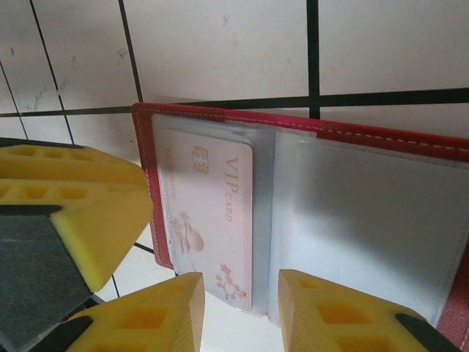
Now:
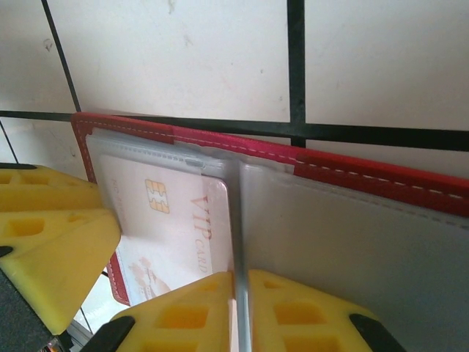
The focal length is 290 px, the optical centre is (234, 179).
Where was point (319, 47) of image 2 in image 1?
[328, 41]
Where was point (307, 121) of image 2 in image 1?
[321, 93]
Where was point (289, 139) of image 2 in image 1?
[307, 108]
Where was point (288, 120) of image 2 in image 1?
[307, 94]
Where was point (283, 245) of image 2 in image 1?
[303, 190]
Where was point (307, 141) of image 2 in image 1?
[321, 108]
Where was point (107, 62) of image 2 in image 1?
[170, 63]
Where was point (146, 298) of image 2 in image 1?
[186, 258]
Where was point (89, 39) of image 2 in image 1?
[157, 46]
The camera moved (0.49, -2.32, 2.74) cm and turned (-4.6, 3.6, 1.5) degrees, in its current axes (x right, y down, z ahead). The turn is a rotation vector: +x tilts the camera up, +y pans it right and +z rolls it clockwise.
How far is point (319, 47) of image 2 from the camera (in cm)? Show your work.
Match in image 1: (328, 41)
Lens distortion: small
Without the rotation = (328, 41) rotated by (4.6, -3.6, -1.5) degrees = (308, 12)
Shift in y = 12 - 47 = -35 px
Pixels from centre = 12 - 179 = -167 px
Depth = (focal length * move down - pixels from centre * move ahead) / shift = (290 * (-2.32) - (-167) * 2.74) / (-35) = (-672.8 - (-457.58)) / (-35) = -215.22 / (-35) = 6.1 cm
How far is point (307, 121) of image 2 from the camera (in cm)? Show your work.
Match in image 1: (321, 93)
Lens distortion: small
Without the rotation = (321, 93) rotated by (4.6, -3.6, -1.5) degrees = (301, 67)
Shift in y = 67 - 121 = -54 px
Pixels from centre = 67 - 179 = -112 px
Depth = (focal length * move down - pixels from centre * move ahead) / shift = (290 * (-2.32) - (-112) * 2.74) / (-54) = (-672.8 - (-306.88)) / (-54) = -365.92 / (-54) = 6.8 cm
